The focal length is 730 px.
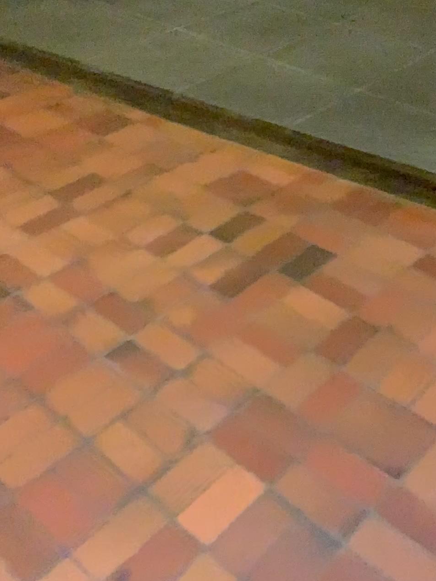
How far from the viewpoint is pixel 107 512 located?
63.3 inches

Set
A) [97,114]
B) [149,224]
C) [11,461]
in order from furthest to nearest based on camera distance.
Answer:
[97,114] → [149,224] → [11,461]

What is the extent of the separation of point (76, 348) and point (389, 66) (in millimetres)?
1979

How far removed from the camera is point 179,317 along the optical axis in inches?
83.3

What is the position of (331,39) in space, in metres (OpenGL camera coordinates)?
(0.54, 1.21, -3.43)

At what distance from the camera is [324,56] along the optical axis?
326cm

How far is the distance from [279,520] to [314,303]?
73cm

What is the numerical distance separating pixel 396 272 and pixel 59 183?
4.23 feet

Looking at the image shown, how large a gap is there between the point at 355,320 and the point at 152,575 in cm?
92

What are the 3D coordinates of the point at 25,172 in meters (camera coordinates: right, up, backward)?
(-0.74, 0.45, -2.79)

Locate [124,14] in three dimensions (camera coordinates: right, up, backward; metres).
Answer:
(-0.48, 1.43, -3.75)

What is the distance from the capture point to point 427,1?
12.7ft

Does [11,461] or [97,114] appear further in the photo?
[97,114]

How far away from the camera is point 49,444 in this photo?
1.76 m

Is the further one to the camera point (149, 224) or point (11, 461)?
point (149, 224)

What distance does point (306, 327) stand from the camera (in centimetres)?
206

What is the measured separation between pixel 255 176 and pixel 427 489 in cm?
144

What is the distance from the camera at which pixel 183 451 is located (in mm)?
1742

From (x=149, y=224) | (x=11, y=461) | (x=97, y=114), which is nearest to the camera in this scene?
(x=11, y=461)

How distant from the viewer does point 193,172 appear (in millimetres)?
2761

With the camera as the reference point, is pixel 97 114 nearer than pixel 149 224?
No

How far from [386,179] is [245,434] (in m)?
1.25

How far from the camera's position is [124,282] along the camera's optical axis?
7.36 feet
